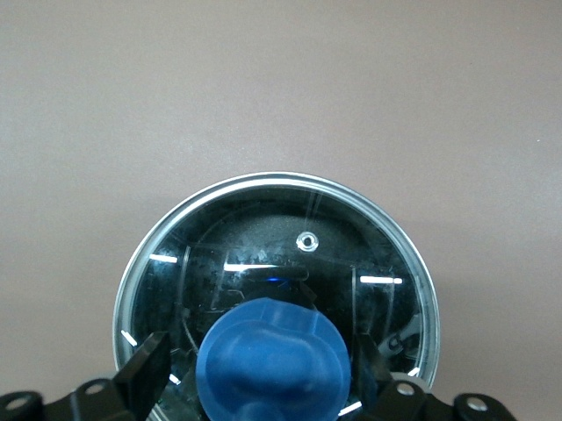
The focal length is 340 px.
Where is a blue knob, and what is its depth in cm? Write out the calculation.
Position in the image: (271, 359)
Edges: (197, 359), (349, 359)
Apparent size = 349 - 197 = 152 px
Actual size ~ 6.0 cm
Distance = focal length * actual size / apparent size = 340 * 6.0 / 152 = 13.4 cm
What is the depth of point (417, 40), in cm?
26.6
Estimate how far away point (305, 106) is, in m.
0.266
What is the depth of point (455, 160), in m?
0.266
